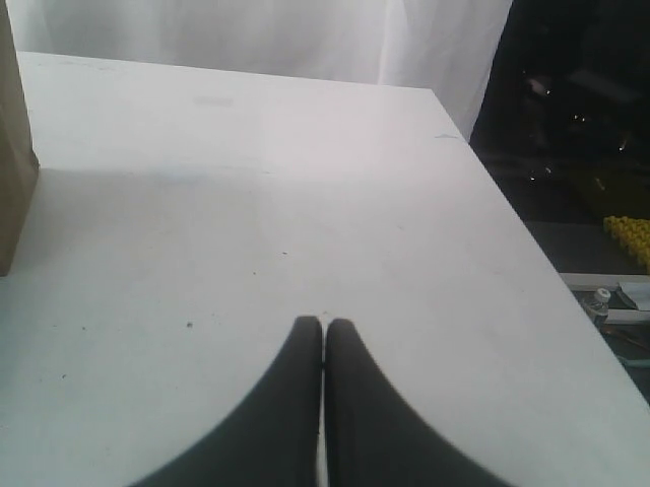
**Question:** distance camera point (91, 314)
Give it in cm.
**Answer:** 33.3cm

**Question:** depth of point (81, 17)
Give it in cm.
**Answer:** 69.6cm

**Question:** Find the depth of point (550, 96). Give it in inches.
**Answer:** 89.9in

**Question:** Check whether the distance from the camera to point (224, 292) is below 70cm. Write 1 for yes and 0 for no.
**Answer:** 1

